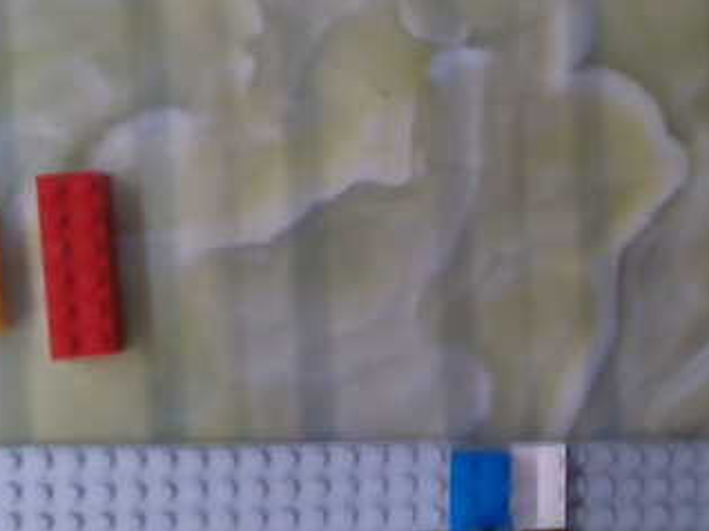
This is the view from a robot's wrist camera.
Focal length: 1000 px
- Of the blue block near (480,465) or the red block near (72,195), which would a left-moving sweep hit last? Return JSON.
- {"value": "the red block"}
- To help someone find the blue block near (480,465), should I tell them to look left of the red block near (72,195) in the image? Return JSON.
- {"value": "no"}
